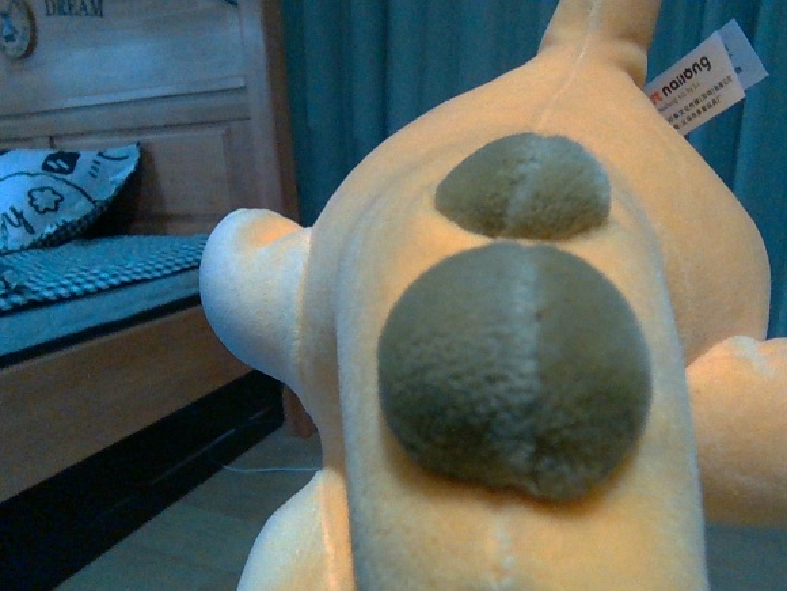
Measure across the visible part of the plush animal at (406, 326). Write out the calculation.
Physical size ≈ 13.8 cm
Opposite edges: (213, 326), (765, 326)
Apparent size = 765 - 213 = 552 px
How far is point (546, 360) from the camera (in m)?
0.066
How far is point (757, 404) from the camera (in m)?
0.103
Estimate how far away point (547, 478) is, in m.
0.067
